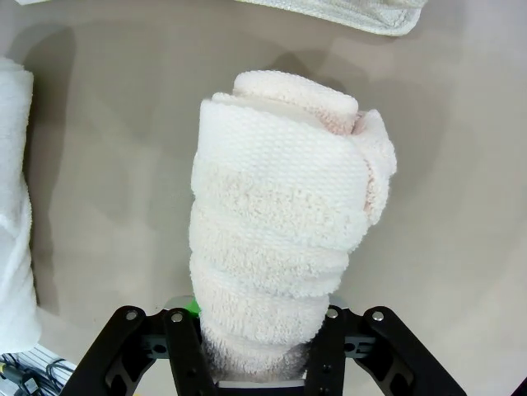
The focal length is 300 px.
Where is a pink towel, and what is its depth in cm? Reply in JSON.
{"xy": [280, 232], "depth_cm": 8.1}
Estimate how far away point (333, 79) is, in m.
0.138
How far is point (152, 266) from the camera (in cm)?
17.6
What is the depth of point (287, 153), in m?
0.078
